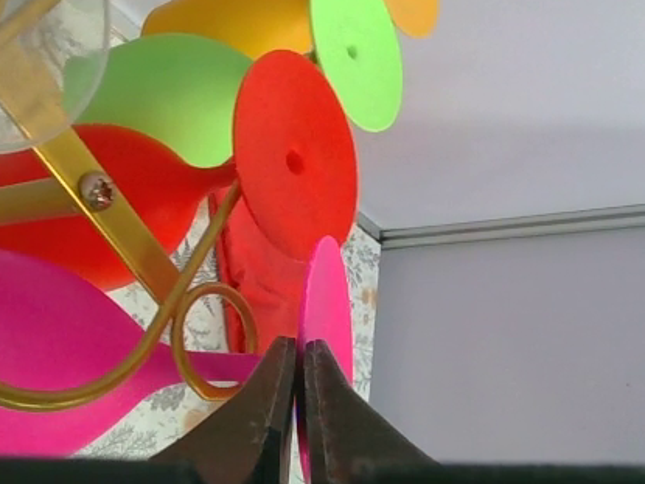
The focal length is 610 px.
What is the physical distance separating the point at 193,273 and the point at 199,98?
15.1 centimetres

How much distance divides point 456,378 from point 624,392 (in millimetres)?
248

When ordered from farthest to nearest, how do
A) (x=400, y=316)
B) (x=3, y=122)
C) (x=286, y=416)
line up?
(x=400, y=316)
(x=3, y=122)
(x=286, y=416)

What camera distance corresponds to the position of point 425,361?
3.372 feet

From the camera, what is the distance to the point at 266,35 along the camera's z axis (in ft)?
1.131

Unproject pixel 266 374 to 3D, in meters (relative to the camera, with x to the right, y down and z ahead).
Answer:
(-0.010, 0.025, 0.112)

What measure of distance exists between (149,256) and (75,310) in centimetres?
4.2

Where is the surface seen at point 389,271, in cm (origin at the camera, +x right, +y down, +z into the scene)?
(12.3, 5.5, 112.1)

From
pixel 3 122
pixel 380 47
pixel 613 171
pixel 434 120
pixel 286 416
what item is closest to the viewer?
pixel 286 416

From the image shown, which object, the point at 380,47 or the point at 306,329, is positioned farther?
the point at 380,47

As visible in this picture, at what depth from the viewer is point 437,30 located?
600mm

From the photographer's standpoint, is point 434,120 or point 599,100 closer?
point 599,100

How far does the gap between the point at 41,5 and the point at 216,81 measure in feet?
0.549

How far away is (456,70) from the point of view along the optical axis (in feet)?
2.155

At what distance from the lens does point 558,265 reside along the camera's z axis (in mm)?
974

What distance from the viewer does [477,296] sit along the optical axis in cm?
102.3

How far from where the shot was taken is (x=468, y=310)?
3.357 feet

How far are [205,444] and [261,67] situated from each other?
14.4cm

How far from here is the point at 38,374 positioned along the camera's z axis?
165mm

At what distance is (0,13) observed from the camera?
119 mm

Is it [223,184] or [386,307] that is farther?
[386,307]

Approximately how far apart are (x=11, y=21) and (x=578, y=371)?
0.933 m

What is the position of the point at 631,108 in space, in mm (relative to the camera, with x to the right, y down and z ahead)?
(348, -150, 692)
